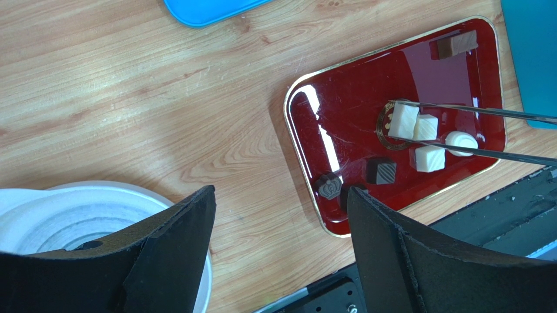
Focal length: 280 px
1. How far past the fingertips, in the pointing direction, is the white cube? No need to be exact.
13 cm.
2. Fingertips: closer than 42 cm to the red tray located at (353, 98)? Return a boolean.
True
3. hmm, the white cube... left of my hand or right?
Right.
